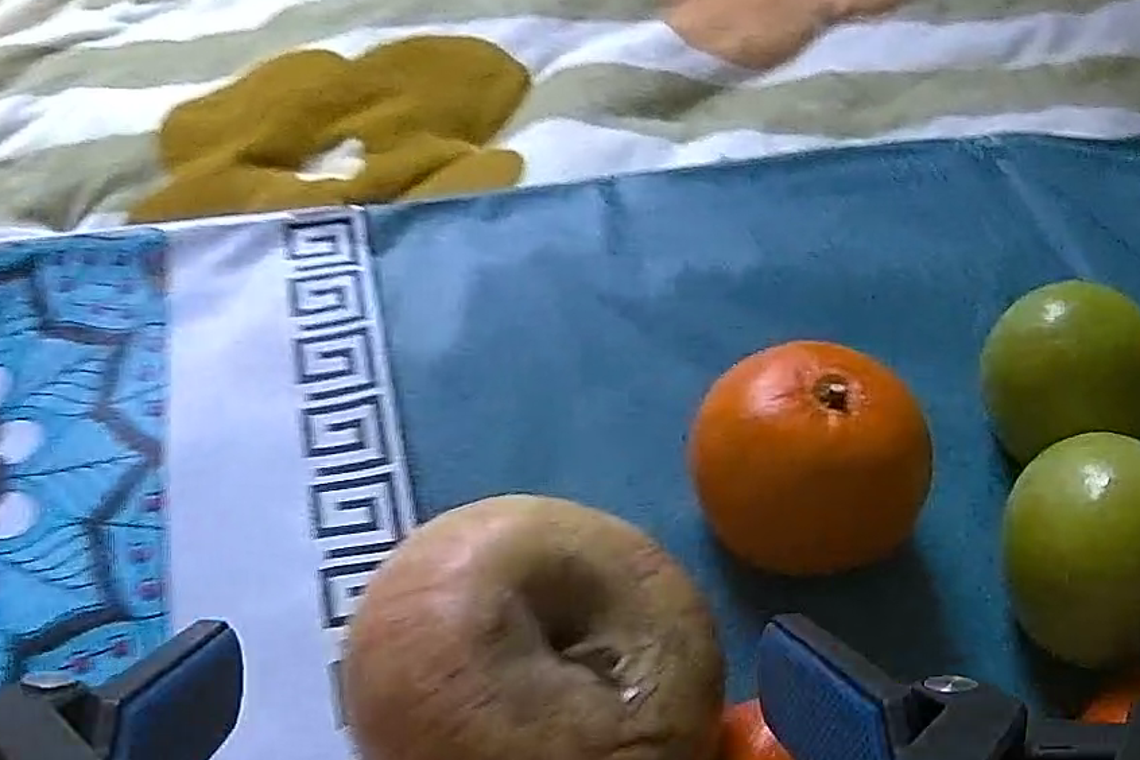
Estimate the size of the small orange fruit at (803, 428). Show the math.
True size: about 5.3 cm
Edge pixels: (783, 345), (839, 570)
Apparent size = sqrt((839 - 783)^2 + (570 - 345)^2) = 232 px
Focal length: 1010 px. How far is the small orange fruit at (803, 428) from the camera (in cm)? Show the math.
Distance from the camera = focal length * true size / apparent size = 1010 * 5.3 / 232 = 23.1 cm
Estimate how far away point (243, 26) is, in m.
0.729
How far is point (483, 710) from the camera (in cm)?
15.5
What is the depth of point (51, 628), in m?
0.222
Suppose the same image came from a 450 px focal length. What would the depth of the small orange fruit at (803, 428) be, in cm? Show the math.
Distance from the camera = focal length * true size / apparent size = 450 * 5.3 / 232 = 10.3 cm
